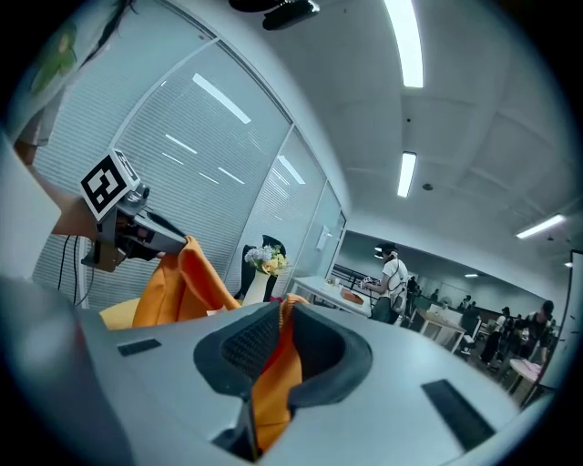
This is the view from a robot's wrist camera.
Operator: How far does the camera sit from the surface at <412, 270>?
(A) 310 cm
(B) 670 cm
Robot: A
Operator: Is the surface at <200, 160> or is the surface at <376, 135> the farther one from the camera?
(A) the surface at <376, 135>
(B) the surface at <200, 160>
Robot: A
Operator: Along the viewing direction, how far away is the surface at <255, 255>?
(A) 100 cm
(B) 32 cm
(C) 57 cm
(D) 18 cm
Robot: C
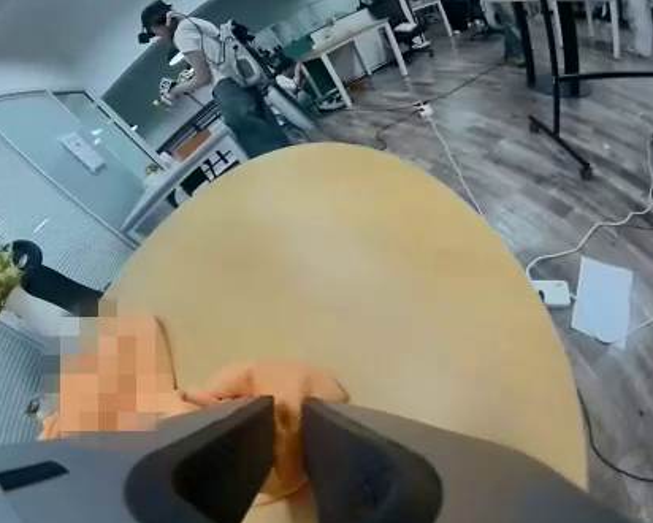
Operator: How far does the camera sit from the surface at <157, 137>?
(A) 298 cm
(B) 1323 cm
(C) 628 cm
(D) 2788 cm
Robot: A
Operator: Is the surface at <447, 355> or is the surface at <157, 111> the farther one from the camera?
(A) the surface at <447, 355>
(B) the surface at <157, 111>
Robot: B
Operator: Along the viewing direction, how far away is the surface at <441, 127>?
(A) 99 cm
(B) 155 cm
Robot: B
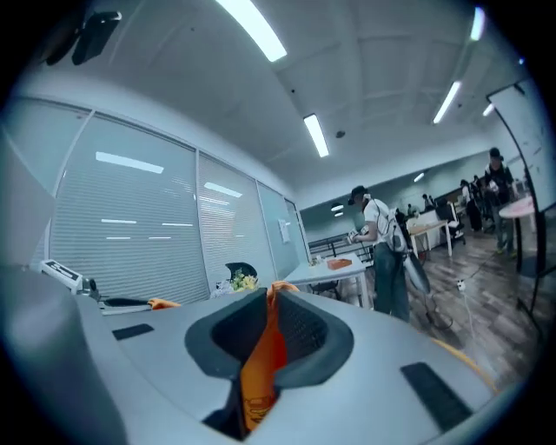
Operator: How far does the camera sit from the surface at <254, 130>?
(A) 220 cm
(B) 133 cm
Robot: A
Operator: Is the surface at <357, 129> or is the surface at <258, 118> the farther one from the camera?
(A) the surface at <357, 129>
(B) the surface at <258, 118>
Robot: A
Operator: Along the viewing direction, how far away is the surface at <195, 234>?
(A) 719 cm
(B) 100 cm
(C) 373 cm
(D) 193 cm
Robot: B
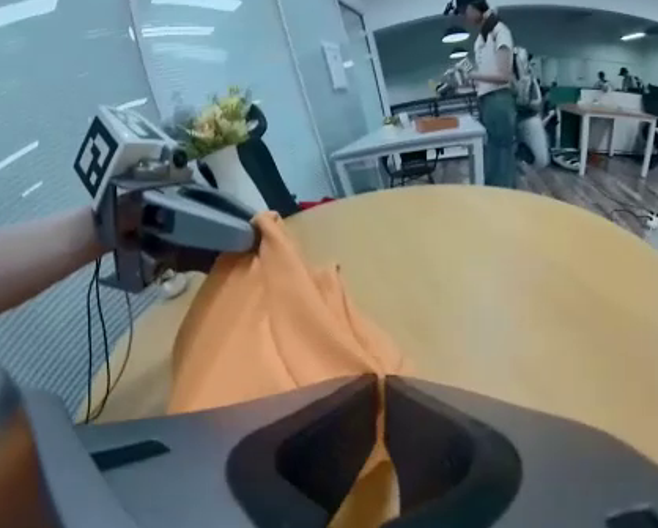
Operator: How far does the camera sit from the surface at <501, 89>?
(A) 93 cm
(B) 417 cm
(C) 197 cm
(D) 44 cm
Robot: A
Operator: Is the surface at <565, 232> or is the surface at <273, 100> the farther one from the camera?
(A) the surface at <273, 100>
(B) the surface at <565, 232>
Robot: A
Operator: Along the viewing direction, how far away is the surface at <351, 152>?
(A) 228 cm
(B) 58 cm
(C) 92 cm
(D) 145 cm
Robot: D
